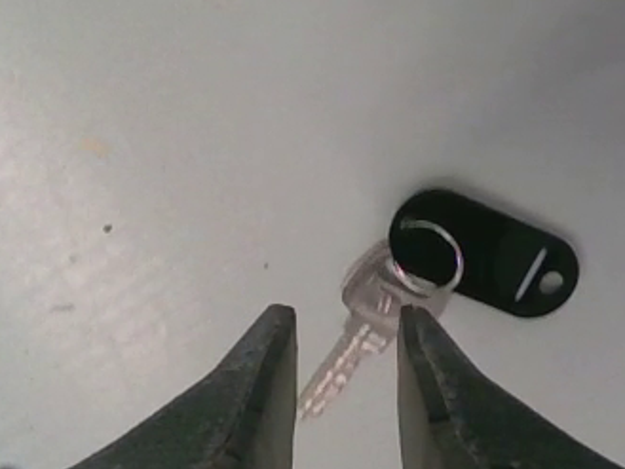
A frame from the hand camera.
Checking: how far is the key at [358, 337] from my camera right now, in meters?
Approximately 0.200 m.

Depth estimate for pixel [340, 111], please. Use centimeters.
17.8 cm.

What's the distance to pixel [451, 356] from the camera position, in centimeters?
Around 11.4 cm.

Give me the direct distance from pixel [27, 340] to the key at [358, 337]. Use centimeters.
It comes to 7.9 cm.

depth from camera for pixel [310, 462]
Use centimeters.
It's roughly 21.5 cm from the lens.

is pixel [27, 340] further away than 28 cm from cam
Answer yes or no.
no

